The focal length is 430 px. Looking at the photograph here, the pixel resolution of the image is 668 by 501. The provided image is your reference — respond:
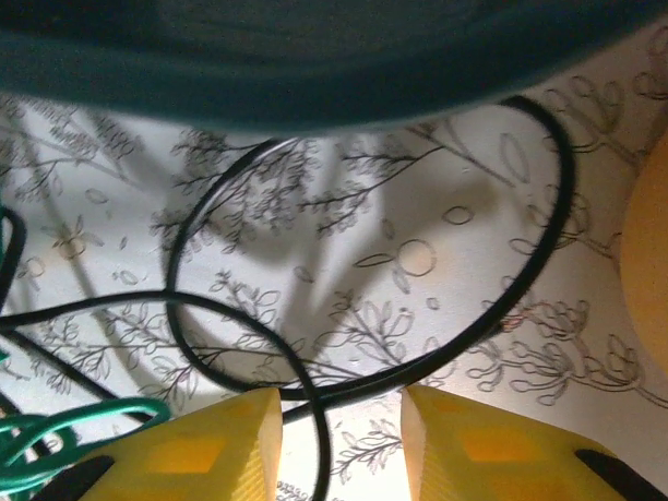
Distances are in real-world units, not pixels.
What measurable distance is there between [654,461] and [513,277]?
54 millimetres

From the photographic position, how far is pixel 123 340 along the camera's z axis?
12.1 cm

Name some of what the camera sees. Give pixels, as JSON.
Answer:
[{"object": "black cable", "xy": [531, 269]}]

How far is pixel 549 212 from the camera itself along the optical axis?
0.305ft

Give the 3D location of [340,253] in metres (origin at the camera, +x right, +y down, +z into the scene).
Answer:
(0.001, 0.001, 0.104)

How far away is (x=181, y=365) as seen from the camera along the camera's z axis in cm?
11.8

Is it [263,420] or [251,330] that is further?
[251,330]

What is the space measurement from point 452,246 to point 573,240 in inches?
1.03

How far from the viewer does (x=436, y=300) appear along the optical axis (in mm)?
101

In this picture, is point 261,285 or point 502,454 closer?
point 502,454

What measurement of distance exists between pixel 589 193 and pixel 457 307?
1.49 inches

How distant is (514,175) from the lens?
0.093 metres

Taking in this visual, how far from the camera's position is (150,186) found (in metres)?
0.111

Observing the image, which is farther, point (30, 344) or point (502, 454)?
point (30, 344)

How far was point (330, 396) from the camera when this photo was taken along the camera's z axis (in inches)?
4.35

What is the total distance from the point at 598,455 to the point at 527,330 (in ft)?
0.126

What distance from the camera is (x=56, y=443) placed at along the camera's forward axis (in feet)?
0.432

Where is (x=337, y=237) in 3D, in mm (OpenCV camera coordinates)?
(1, -3, 103)
